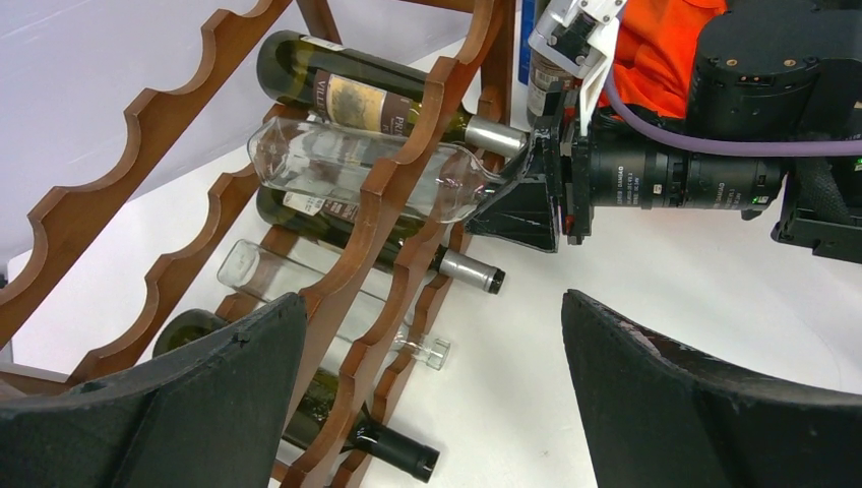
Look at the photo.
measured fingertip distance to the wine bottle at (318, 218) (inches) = 14.1
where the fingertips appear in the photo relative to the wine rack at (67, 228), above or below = below
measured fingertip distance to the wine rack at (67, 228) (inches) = 11.6
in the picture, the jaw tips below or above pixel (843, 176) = below
